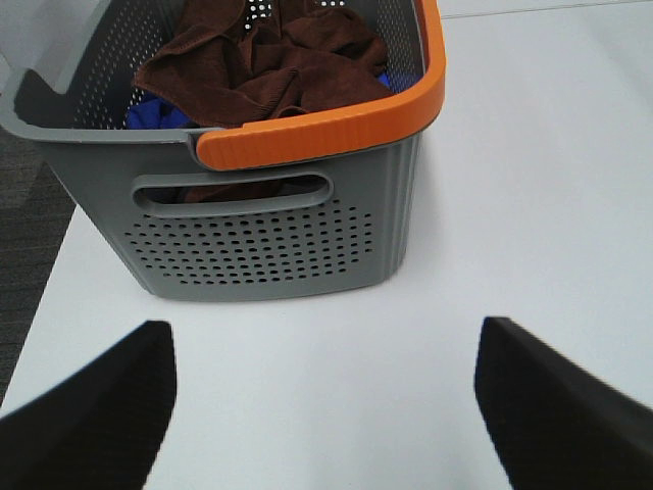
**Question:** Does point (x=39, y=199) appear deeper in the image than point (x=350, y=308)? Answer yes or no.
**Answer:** Yes.

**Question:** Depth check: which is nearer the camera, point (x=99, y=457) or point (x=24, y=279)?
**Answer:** Point (x=99, y=457).

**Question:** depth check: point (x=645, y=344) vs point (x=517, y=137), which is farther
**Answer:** Point (x=517, y=137).

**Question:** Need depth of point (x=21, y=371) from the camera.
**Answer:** 396mm.

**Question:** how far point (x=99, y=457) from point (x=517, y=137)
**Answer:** 518mm.

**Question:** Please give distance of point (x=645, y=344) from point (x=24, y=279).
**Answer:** 1478mm.

